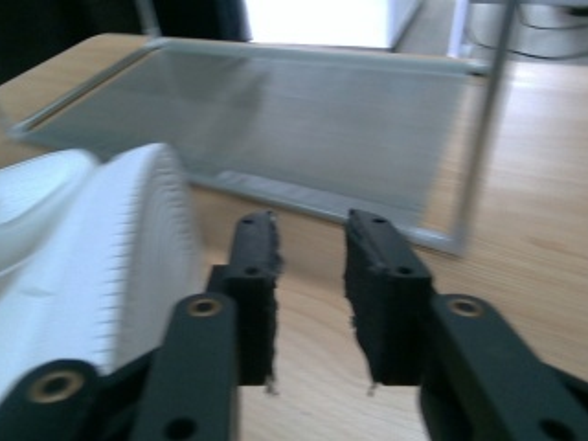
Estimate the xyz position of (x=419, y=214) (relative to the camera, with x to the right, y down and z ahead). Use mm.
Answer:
(91, -5, 295)

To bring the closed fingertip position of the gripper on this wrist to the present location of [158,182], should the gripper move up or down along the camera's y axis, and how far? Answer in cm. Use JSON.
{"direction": "up", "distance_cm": 2.6}

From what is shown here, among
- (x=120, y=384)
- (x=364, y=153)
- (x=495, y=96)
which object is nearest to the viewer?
(x=120, y=384)

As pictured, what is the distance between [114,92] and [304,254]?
0.365 meters

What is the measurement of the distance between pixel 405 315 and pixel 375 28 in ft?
6.434

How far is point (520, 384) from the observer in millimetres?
53

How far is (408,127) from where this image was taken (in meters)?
0.372

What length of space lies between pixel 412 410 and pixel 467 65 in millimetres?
372

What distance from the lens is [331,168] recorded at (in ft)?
1.122

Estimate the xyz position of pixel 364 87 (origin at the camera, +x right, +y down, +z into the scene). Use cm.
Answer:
(7.5, -14.3, 43.1)

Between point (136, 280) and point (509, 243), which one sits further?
point (509, 243)

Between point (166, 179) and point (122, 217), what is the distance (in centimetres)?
5.4

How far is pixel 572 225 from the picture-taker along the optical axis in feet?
0.906

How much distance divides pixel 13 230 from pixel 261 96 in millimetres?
279

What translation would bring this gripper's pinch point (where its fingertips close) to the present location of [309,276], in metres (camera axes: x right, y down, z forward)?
(0.006, 0.031, 0.154)

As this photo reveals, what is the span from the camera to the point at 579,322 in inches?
8.97

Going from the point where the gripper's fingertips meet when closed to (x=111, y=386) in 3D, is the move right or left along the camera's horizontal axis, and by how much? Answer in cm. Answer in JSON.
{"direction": "left", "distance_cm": 3.2}

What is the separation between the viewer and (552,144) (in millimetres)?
337

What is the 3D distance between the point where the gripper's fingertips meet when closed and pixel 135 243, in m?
0.087

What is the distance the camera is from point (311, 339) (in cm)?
23.5

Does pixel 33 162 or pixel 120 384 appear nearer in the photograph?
pixel 120 384

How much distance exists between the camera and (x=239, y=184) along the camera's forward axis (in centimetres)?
33.7

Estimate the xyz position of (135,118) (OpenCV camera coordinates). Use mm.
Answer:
(-178, -114, 439)

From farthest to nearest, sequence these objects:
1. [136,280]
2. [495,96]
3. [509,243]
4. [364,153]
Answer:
[364,153], [509,243], [495,96], [136,280]

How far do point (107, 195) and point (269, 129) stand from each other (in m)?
0.234

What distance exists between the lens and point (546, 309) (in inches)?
9.25

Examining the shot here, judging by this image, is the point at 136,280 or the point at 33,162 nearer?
the point at 136,280
